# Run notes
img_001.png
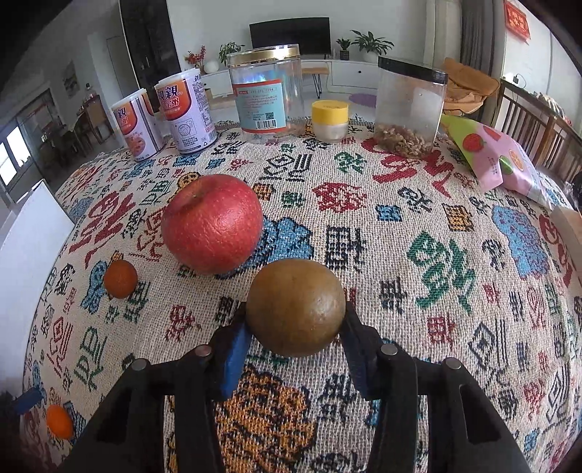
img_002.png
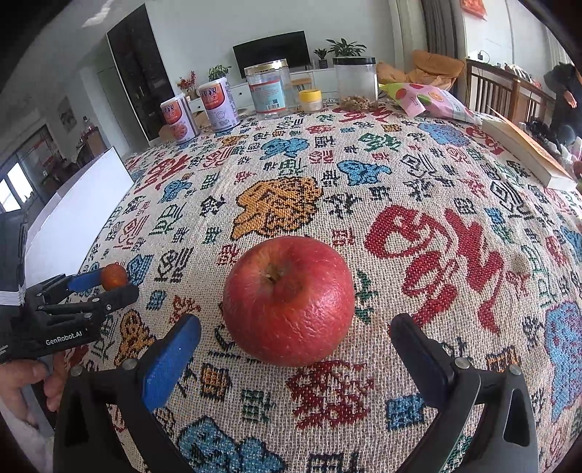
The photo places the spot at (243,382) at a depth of 116 millimetres.
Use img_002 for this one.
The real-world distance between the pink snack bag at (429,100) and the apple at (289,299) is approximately 437 millimetres.
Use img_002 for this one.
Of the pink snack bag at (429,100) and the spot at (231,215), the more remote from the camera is the pink snack bag at (429,100).
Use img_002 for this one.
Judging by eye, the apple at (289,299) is 92 millimetres from the camera.
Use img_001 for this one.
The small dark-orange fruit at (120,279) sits 131 millimetres from the camera.
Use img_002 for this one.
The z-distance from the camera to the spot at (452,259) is 138 millimetres.
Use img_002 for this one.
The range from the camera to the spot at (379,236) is 167 millimetres.
